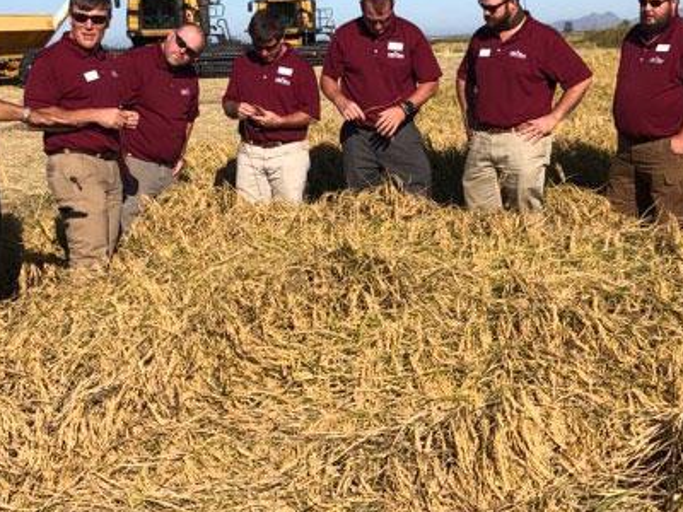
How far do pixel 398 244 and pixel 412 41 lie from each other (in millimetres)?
1833

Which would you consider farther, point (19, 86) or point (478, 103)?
point (19, 86)

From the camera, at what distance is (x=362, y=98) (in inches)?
235

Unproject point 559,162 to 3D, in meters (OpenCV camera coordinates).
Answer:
(2.00, -0.85, 7.49)

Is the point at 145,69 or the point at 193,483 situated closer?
the point at 193,483

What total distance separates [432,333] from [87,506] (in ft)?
5.31

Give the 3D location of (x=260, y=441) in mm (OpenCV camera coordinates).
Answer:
(-324, 747, 3428)

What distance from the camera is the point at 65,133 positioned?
518cm

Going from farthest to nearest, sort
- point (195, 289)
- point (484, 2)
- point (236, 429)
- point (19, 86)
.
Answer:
point (19, 86) → point (484, 2) → point (195, 289) → point (236, 429)

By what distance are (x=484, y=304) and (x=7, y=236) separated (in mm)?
4507

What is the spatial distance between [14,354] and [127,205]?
7.17 ft

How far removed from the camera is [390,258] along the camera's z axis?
4.42 metres

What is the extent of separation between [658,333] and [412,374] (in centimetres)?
111

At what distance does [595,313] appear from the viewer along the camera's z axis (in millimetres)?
3702

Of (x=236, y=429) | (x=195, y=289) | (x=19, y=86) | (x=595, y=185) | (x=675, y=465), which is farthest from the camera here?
(x=19, y=86)

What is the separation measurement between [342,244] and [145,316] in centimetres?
112

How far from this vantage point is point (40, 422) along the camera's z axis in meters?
3.55

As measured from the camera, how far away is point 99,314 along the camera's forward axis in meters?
4.30

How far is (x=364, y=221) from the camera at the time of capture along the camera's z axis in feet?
17.8

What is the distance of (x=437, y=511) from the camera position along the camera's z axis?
9.63 ft

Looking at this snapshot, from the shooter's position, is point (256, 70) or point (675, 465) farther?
point (256, 70)

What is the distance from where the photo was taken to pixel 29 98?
16.7ft

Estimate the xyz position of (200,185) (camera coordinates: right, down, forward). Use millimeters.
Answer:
(-1136, -579, 6829)
